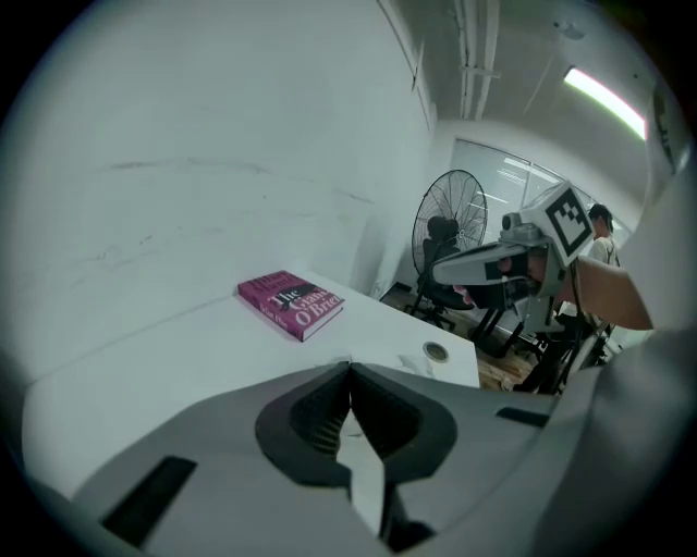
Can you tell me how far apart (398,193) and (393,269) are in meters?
1.060

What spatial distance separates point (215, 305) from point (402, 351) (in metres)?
0.460

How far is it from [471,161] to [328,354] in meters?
2.856

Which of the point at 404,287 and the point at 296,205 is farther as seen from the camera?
the point at 404,287

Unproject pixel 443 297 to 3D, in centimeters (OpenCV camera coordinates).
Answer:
(92.3, 17.8, 146.4)

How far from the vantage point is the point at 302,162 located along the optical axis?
42.1 centimetres

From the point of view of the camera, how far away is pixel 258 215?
382 mm

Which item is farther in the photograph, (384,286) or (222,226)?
(384,286)

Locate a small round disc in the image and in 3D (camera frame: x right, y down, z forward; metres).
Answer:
(436, 351), at (0.208, 0.174, 0.346)

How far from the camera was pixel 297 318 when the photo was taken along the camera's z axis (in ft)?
1.081

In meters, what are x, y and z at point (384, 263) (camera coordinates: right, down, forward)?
(0.363, -0.156, 1.623)

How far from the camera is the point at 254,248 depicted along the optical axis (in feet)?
1.335

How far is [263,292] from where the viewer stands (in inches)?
15.32

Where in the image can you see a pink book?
(291,304)

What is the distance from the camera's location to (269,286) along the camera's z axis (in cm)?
41.6

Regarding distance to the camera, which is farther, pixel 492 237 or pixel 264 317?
pixel 492 237

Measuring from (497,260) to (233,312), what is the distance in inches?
18.66

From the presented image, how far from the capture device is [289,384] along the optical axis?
7.1cm

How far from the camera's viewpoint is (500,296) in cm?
17.0
